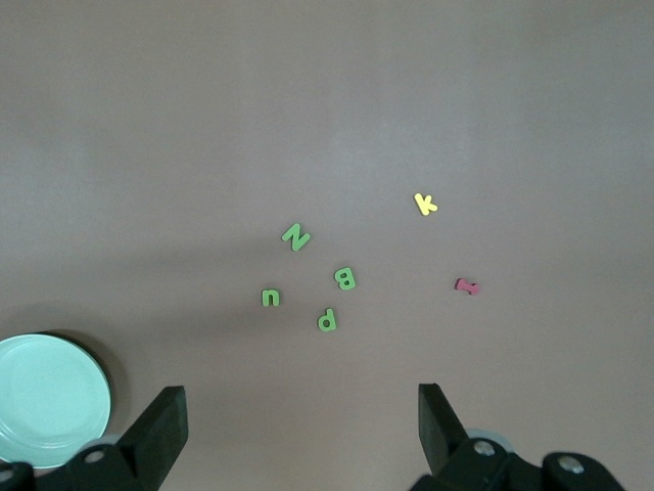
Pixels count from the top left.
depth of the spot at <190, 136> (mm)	542
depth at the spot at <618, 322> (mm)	596
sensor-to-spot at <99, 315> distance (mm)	566
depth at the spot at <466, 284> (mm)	575
